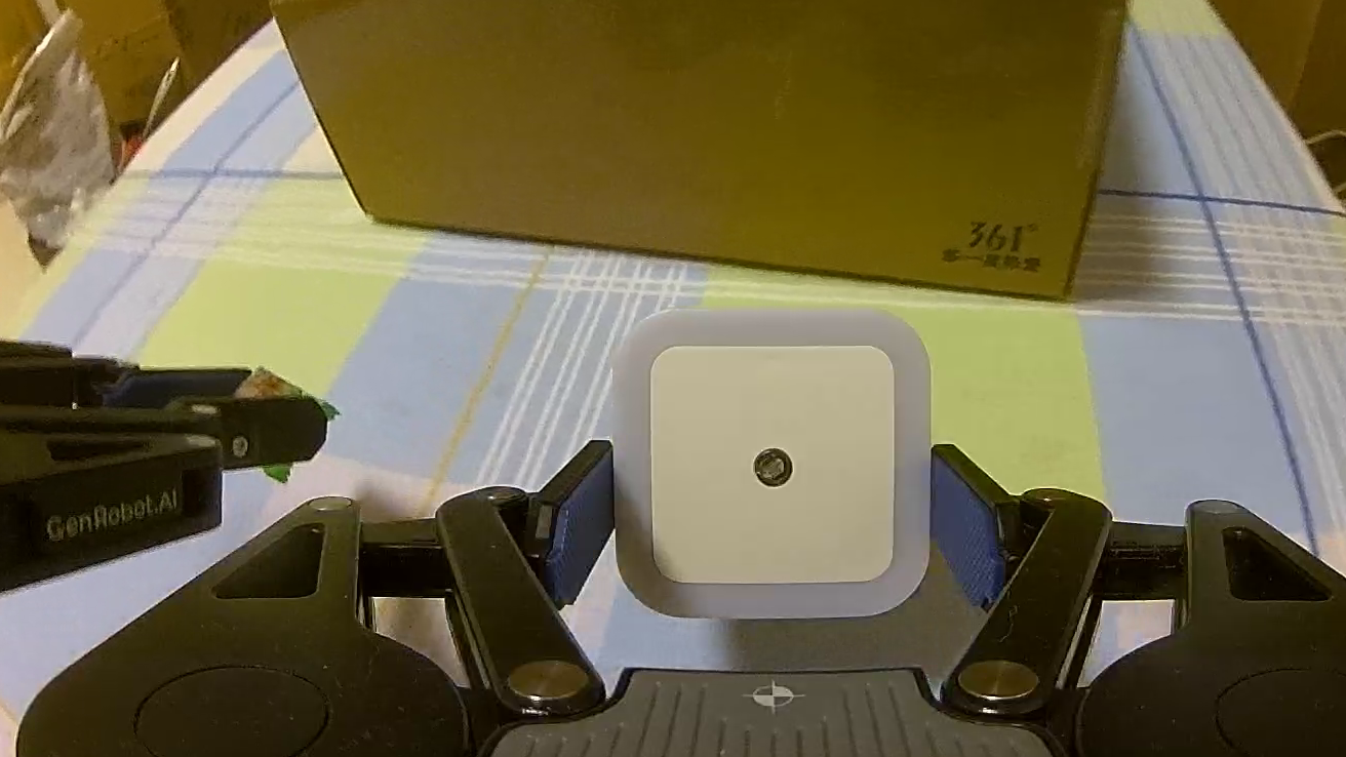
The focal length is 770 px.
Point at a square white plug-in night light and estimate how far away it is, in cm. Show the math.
Position in the image: (770, 437)
Opposite edges: (772, 310), (772, 616)
Apparent size = 616 - 310 = 306 px
True size ≈ 5.6 cm
Depth = focal length × true size / apparent size = 770 × 5.6 / 306 = 14.1 cm
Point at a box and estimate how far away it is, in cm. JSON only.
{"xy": [833, 48], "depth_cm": 22.8}
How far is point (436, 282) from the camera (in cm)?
31.9
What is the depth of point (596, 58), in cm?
25.0
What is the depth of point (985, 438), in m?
0.244
